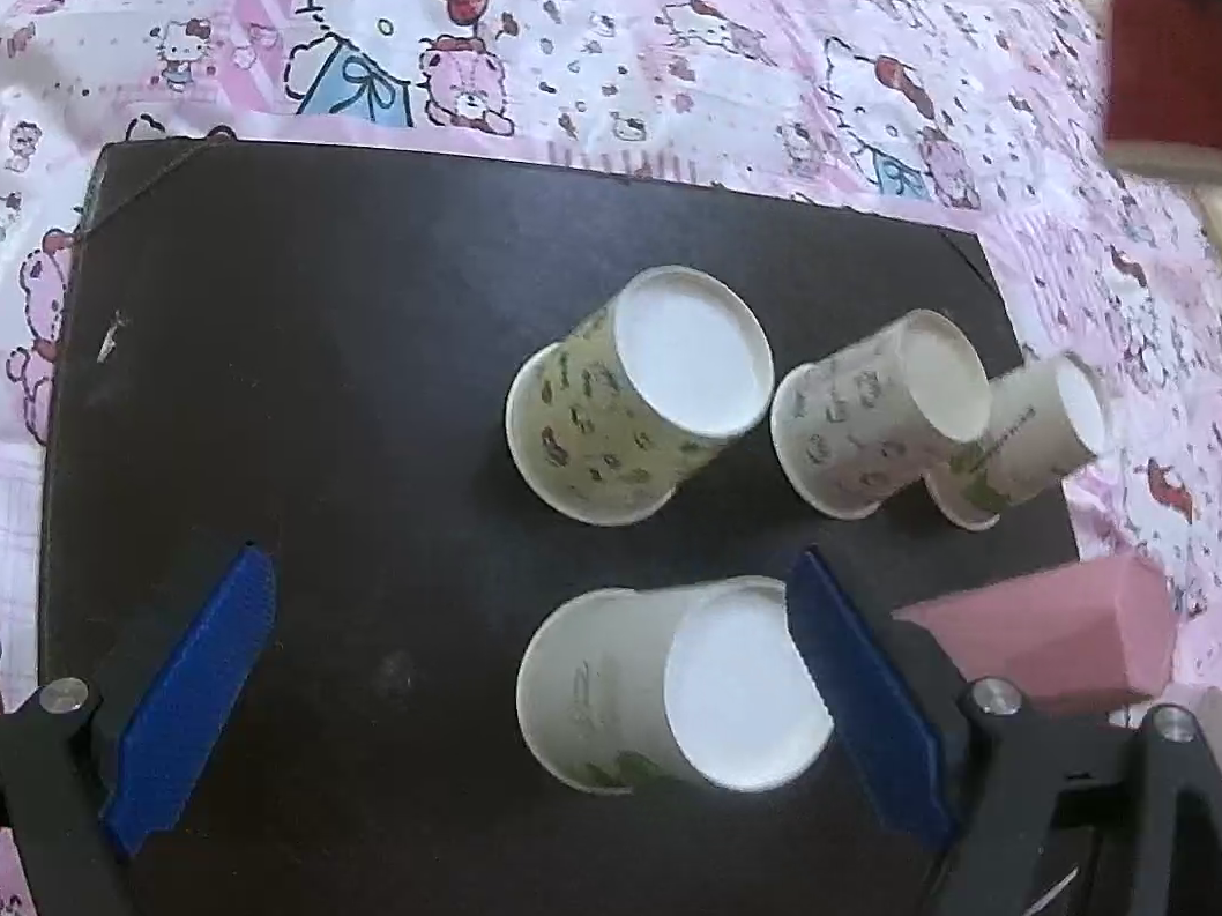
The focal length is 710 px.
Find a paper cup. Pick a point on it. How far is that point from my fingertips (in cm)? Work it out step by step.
Where the fingertips would meet: pixel (526, 540), depth ≈ 13.1 cm
Paper cup: pixel (623, 409), depth ≈ 19.4 cm
Ahead = object depth - fingertip depth = 19.4 - 13.1 = 6.3 cm
Right of the fingertips ≈ 2.6 cm
Down from the fingertips ≈ -2.0 cm
Distance = √(ahead² + right² + down²) = √(6.3² + 2.6² + (-2.0)²) = 7.1 cm
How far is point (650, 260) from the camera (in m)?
0.304
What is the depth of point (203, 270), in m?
0.238
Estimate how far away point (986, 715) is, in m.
0.060
